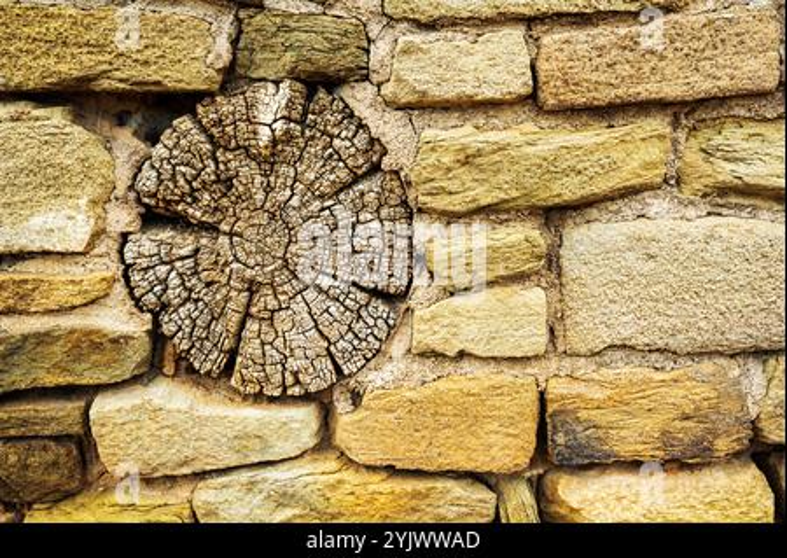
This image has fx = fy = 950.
> the depth at the sandstone block @ (338,497) (meters)? Round it. Format: JSON
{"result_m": 0.86}
> What's your best estimate of how long the sandstone block @ (338,497) is (meters)? Round it. Format: JSON
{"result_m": 0.27}
